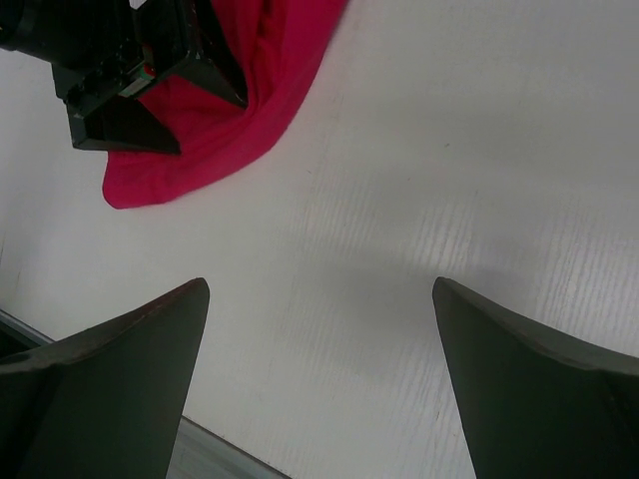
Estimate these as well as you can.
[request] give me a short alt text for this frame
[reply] Wrist-camera view of a black gripper at a red cloth on a light surface.
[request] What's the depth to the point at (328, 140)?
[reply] 281mm, roughly.
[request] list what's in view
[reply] red cloth, black grippers, pale tabletop
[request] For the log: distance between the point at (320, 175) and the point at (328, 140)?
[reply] I'd say 26mm.
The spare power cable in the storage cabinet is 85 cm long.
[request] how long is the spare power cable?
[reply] The spare power cable is 85 cm long.
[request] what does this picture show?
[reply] A black gripper is over a piece of red fabric on a pale table, with two dark fingers at the bottom of the frame.
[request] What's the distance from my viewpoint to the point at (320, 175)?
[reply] The point at (320, 175) sits about 283mm away.
